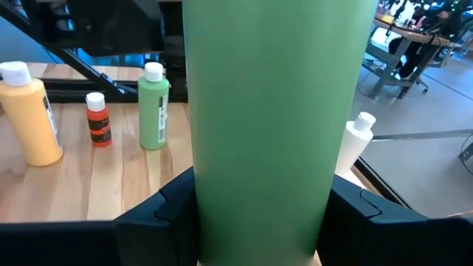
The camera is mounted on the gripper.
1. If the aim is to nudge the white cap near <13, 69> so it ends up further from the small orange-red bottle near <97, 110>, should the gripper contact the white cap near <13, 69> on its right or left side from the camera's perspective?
right
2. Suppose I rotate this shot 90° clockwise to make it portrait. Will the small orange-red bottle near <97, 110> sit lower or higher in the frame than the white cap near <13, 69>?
lower
